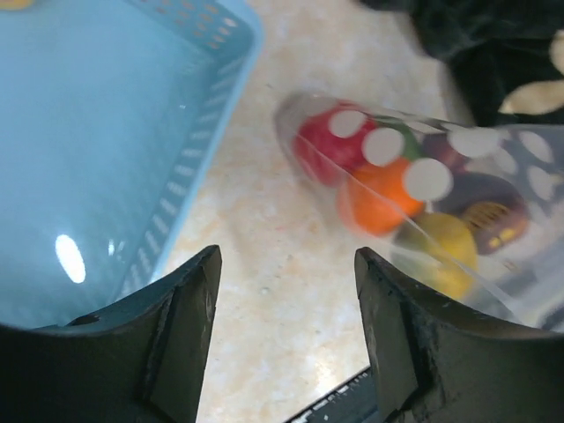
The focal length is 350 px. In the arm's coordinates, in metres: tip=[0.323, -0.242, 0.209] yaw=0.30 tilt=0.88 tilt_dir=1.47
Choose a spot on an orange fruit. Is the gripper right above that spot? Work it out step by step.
Orange fruit: at (374, 203)
Going straight down, the gripper lands at: (203, 217)
Gap right in the image ≈ 0.098 m
Gap up in the image ≈ 0.017 m
Image right, in the arm's axes = (cos(yaw), sin(yaw)) = (cos(0.30), sin(0.30)) = (0.955, 0.296)
Image up, in the arm's axes = (-sin(yaw), cos(yaw)) = (-0.296, 0.955)
Move = gap right × image right + gap up × image up = 0.098 × (0.955, 0.296) + 0.017 × (-0.296, 0.955) = (0.089, 0.045) m
Goal = tip + move = (0.323, -0.242) + (0.089, 0.045) = (0.412, -0.197) m
Length of the move = √(0.089² + 0.045²) = 0.100 m
Lined up (within 0.02 m)? 0.100 ≥ 0.02, so no
